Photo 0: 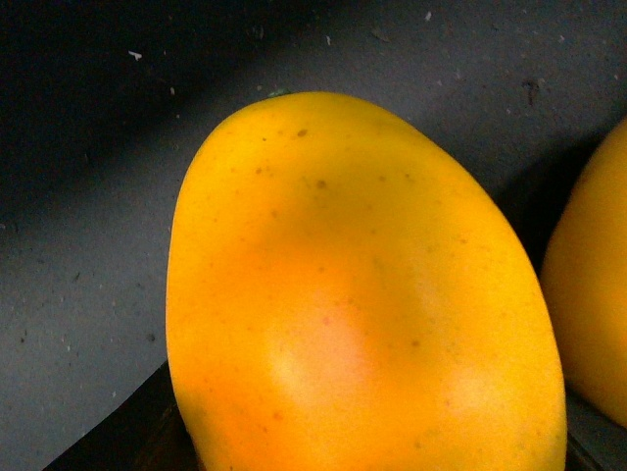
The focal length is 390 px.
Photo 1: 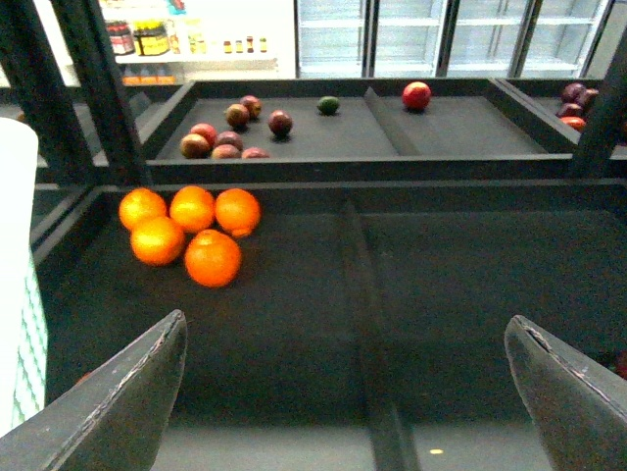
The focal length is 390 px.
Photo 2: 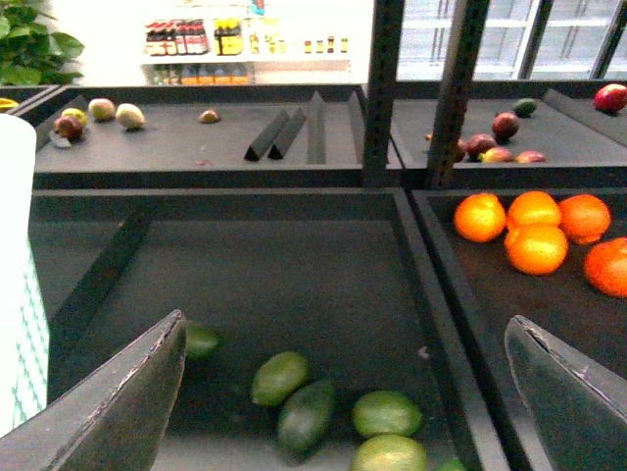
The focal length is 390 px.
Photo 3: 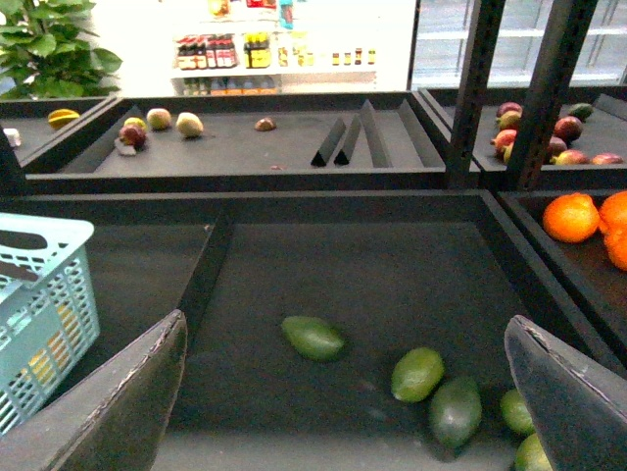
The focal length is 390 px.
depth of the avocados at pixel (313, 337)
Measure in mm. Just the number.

563

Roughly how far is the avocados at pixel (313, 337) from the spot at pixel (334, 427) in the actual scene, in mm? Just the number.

123

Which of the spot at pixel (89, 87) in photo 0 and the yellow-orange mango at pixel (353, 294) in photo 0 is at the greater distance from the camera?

spot at pixel (89, 87) in photo 0

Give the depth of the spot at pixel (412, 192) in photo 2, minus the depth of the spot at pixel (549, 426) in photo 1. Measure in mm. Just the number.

765

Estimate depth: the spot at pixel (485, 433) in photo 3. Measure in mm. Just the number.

479

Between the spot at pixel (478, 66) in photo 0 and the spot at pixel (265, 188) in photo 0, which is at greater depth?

spot at pixel (478, 66) in photo 0

